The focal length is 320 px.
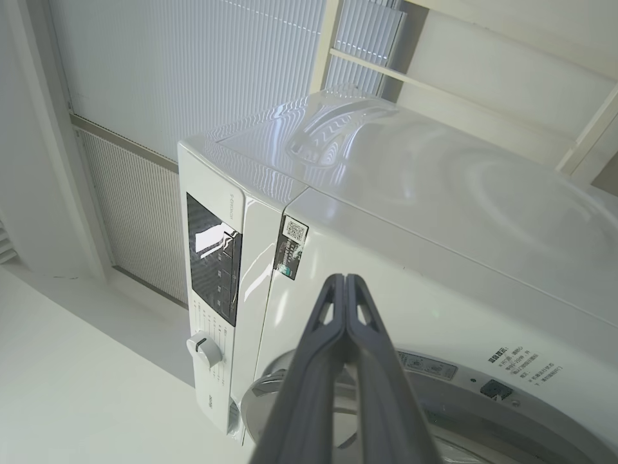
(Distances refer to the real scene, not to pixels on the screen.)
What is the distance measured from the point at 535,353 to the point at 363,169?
21.6cm

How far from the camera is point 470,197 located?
1.035ft

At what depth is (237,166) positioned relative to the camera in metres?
0.300

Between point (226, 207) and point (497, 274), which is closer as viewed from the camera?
point (497, 274)

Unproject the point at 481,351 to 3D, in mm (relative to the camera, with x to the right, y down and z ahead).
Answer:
(136, 94, 242)

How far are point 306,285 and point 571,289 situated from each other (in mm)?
222

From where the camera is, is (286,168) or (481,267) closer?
(481,267)

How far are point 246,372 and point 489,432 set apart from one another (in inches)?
12.69

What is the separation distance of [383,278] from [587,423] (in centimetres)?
20.3

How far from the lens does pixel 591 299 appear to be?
238mm

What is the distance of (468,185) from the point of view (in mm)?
333

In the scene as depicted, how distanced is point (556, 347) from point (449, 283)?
85mm

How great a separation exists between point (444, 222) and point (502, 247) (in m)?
0.053

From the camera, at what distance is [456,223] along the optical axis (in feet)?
0.919

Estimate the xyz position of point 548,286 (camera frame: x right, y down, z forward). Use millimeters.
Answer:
(192, 44, 240)

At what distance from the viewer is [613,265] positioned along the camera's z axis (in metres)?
0.277

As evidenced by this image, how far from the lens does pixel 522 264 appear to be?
252 mm

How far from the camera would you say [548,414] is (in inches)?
9.50

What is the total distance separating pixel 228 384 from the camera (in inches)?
20.27

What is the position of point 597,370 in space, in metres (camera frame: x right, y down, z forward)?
(0.203, 0.098, 0.205)

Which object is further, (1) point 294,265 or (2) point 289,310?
(2) point 289,310
